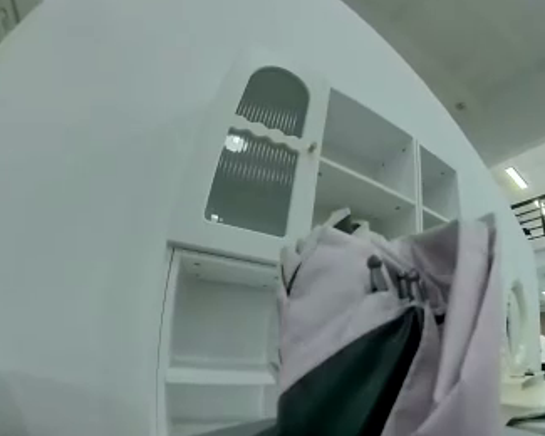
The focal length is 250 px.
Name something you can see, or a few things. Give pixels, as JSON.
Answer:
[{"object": "umbrella", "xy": [391, 358]}]

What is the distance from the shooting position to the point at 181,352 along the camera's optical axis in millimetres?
633

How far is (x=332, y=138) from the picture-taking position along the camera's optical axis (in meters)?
1.04

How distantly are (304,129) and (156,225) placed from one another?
1.435 ft

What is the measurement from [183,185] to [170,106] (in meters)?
0.37

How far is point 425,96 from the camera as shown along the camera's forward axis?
1.60 meters

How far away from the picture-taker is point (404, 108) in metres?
1.40

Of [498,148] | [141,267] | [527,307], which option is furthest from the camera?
[498,148]

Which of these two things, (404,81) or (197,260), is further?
(404,81)

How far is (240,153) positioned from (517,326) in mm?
2033

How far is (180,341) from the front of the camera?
0.64m

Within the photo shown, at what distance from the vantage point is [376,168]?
3.583ft

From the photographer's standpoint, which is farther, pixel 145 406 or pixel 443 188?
pixel 443 188

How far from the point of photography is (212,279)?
709mm

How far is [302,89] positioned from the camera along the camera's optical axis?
0.77 metres

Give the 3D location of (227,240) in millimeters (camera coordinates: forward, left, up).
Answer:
(537, 92, -44)

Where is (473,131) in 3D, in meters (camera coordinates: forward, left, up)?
(4.549, -4.206, 2.239)

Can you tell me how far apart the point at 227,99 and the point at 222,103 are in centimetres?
1.8
